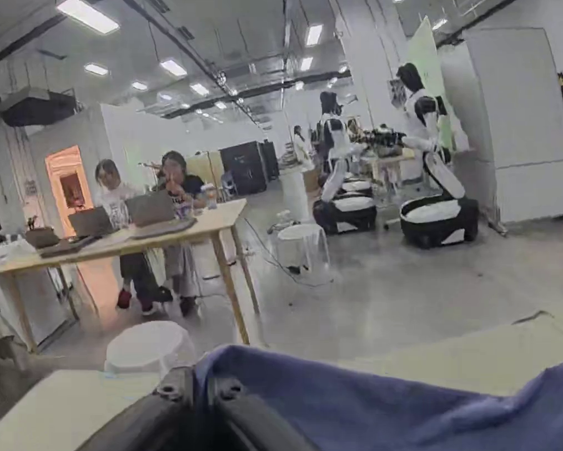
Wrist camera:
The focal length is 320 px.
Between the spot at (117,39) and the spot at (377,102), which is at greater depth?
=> The spot at (117,39).
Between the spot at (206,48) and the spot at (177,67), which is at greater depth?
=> The spot at (206,48).
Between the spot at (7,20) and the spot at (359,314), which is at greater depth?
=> The spot at (7,20).
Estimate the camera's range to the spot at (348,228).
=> 3.45m.
